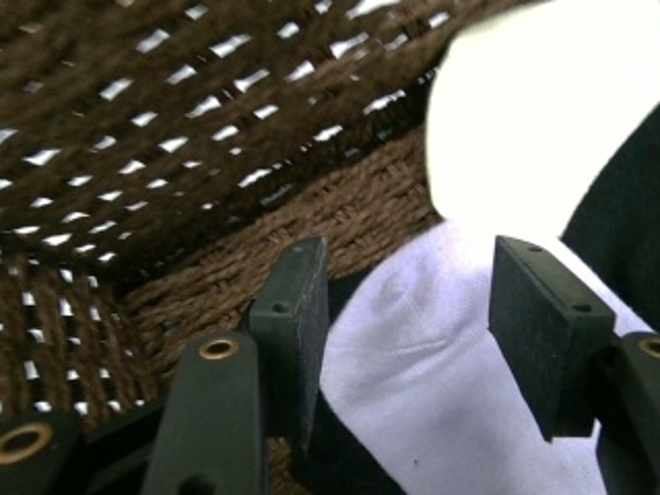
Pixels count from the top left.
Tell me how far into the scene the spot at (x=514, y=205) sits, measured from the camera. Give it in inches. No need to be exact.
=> Around 5 in
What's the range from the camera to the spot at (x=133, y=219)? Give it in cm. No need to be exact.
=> Around 15 cm
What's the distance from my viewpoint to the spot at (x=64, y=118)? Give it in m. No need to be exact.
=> Around 0.11 m
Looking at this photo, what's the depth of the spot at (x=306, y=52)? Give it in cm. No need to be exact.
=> Around 12 cm
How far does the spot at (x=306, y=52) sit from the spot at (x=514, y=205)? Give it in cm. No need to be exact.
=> Around 8 cm
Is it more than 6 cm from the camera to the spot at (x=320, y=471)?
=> Yes
